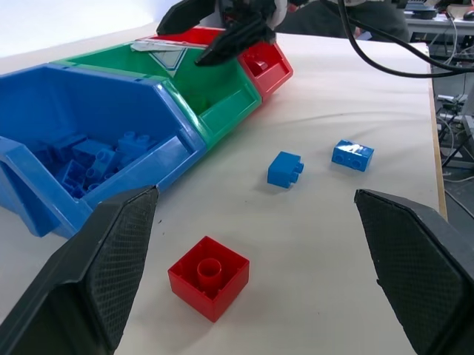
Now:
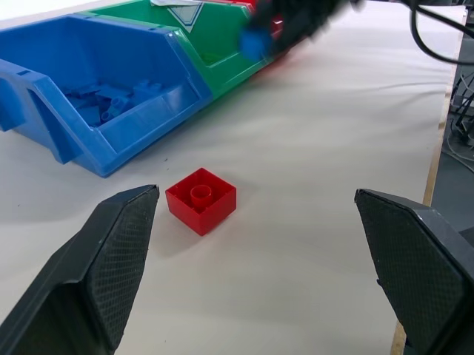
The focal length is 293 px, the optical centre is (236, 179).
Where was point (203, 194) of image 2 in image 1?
[212, 271]
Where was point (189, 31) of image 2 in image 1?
[172, 76]
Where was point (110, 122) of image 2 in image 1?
[97, 189]
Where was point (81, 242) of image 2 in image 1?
on the gripper
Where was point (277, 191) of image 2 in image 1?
[290, 254]
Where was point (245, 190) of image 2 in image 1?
[254, 256]
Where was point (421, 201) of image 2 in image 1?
hidden
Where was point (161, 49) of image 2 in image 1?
[148, 100]
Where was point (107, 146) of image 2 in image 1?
hidden
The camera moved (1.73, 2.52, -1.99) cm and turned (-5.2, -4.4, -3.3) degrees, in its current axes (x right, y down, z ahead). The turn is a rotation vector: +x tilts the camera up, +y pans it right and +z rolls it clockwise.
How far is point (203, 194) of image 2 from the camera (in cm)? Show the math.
Match in image 1: (212, 271)
Lens distortion: small
Corrected for the turn = (212, 271) rotated by (5.2, 4.4, 3.3) degrees = (231, 241)
Shift in y = 241 − 194 = 47 px
Pixels from centre = 241 − 179 = 62 px
Depth = (focal length × move down − pixels from centre × move ahead) ÷ shift = (293 × 2.52 − 62 × (-1.99)) ÷ 47 = (738.36 − (-123.38)) ÷ 47 = 861.74 ÷ 47 = 18.3 cm
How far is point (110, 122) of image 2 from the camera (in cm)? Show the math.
Match in image 1: (97, 189)
Lens distortion: small
Corrected for the turn = (97, 189) rotated by (5.2, 4.4, 3.3) degrees = (124, 155)
Shift in y = 155 − 122 = 33 px
Pixels from centre = 155 − 179 = -24 px
Depth = (focal length × move down − pixels from centre × move ahead) ÷ shift = (293 × 2.52 − (-24) × (-1.99)) ÷ 33 = (738.36 − 47.76) ÷ 33 = 690.6 ÷ 33 = 20.9 cm
